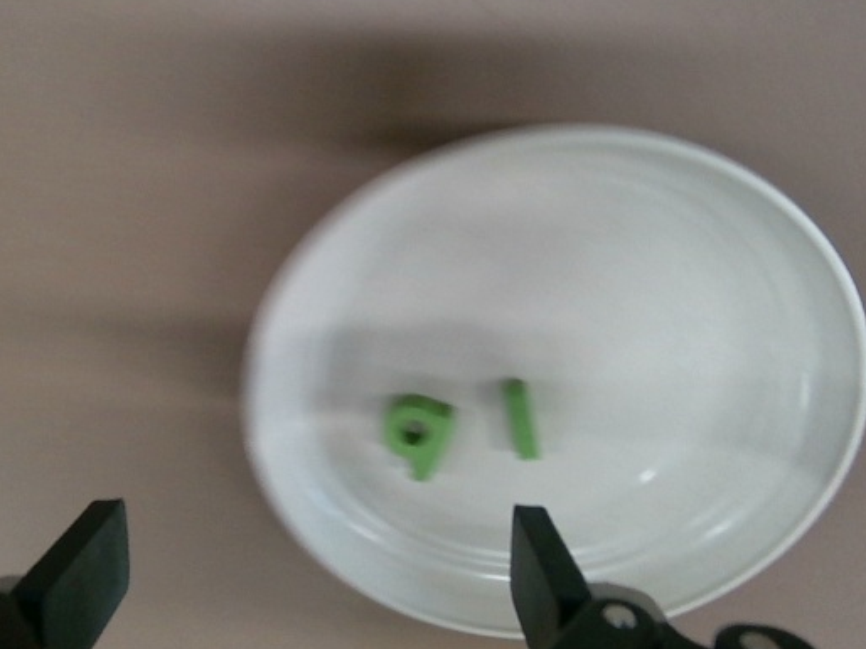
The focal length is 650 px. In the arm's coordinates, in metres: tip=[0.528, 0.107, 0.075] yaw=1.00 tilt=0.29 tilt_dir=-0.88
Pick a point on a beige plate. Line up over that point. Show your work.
Beige plate: pixel (703, 263)
Going straight down, the gripper lands at: (354, 368)
Offset right in the picture ≈ 0.113 m
Offset up in the picture ≈ 0.043 m
Picture right, in the arm's axes = (cos(yaw), sin(yaw)) = (cos(1.00), sin(1.00)) = (0.540, 0.841)
Picture up, in the arm's axes = (-sin(yaw), cos(yaw)) = (-0.841, 0.540)
Move = offset right * picture right + offset up * picture up = 0.113 * (0.540, 0.841) + 0.043 * (-0.841, 0.540) = (0.025, 0.118) m
Target = tip + move = (0.528, 0.107) + (0.025, 0.118) = (0.553, 0.225) m
Distance to move = sqrt(0.025^2 + 0.118^2) = 0.121 m
Already lined up (within 0.02 m)? 0.121 >= 0.02, so no
